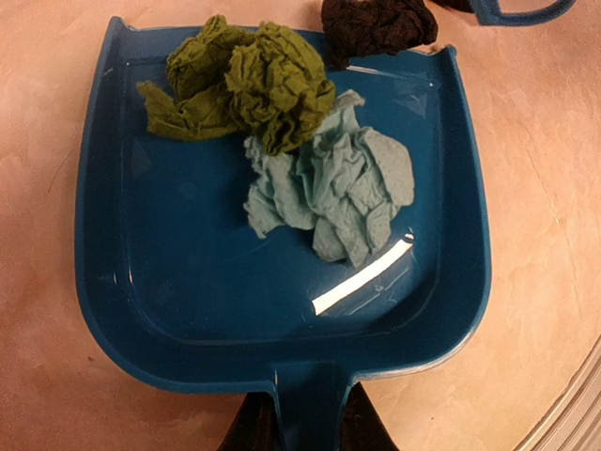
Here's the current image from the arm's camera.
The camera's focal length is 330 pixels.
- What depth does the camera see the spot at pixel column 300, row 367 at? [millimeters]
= 78
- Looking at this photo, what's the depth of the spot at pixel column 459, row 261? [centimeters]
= 10.1
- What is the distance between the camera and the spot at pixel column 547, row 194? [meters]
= 0.126
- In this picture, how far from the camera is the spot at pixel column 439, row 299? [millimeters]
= 103
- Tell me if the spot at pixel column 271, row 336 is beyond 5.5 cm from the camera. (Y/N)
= Y.
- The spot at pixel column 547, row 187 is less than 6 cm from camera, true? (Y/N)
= N.
